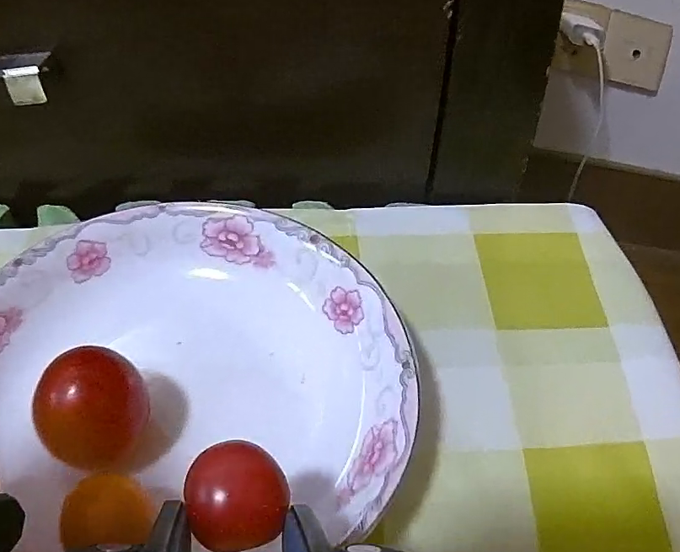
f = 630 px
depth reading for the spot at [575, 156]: 76 centimeters
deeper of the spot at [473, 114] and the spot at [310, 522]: The spot at [473, 114]
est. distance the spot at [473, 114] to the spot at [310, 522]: 22 centimeters
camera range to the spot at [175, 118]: 29 centimeters
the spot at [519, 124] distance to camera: 29 centimeters
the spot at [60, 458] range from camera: 19 centimeters
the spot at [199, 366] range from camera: 24 centimeters
